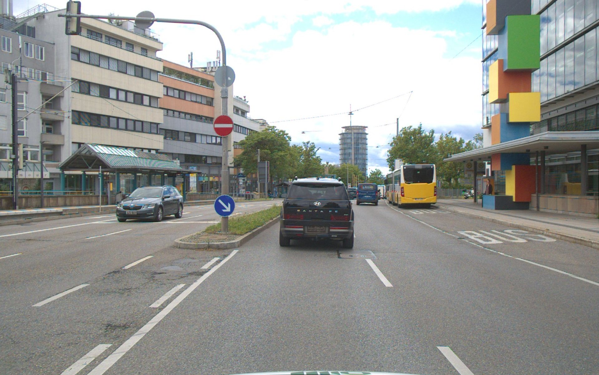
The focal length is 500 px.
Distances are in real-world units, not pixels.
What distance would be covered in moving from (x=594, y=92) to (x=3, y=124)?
57.0 meters

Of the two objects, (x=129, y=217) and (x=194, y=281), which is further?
(x=129, y=217)

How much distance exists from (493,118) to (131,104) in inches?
2182

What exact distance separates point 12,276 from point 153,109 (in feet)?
233

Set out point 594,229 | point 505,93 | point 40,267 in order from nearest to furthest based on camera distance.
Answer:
point 40,267 < point 594,229 < point 505,93

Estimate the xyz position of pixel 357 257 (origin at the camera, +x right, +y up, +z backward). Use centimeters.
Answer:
(120, -157, -1129)

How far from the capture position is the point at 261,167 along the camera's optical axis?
75.0 m

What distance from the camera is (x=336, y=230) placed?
11.6 metres

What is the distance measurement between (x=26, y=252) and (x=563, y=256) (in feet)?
40.8

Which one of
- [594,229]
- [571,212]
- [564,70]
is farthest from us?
[564,70]

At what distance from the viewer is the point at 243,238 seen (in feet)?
45.3

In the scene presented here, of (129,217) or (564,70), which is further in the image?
(564,70)

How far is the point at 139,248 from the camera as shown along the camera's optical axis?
1220 centimetres

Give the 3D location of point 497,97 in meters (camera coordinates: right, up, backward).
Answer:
(11.49, 4.89, -29.95)

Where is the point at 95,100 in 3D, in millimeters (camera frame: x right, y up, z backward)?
(-27523, 10578, -66308)

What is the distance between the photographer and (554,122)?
35.3 metres

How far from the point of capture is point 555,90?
33661mm

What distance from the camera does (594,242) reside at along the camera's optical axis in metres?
13.2

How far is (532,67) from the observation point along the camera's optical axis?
28871 millimetres

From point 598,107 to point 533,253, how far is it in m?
21.7

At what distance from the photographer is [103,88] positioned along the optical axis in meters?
68.1

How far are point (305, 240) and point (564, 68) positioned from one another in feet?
89.1

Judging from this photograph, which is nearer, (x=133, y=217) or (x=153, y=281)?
(x=153, y=281)
